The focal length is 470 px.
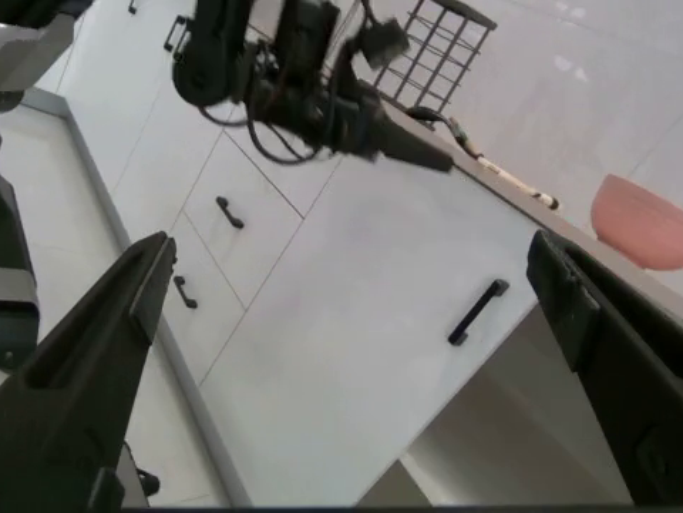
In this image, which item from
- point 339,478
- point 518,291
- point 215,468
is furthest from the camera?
point 215,468

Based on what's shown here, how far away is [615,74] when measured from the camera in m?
1.07

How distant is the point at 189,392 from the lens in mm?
1008

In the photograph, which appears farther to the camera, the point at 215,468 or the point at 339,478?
the point at 215,468

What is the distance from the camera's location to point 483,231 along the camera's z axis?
23.71 inches

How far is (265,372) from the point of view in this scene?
859mm

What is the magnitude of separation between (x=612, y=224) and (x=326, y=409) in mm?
480

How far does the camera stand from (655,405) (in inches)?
3.12

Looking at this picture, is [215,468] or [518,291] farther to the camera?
[215,468]

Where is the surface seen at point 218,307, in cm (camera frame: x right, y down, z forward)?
(-26.9, 11.1, 100.1)

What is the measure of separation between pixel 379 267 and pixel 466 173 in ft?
0.61

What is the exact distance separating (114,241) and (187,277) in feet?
1.19

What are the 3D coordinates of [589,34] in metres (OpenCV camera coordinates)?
(0.582, -0.521, 1.123)

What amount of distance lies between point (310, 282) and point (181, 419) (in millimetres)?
425

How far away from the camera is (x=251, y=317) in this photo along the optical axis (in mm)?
912

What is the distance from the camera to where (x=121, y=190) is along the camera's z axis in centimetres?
146.9

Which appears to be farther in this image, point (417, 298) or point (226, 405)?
point (226, 405)

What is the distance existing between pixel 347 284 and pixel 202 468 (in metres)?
0.47

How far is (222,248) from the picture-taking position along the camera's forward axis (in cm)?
102.5

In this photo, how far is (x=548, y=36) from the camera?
1.19m

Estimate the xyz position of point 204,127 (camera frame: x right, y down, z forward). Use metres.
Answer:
(-0.347, -0.323, 1.158)

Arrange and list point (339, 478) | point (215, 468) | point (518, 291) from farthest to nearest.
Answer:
1. point (215, 468)
2. point (339, 478)
3. point (518, 291)

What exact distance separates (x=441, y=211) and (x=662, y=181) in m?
0.63
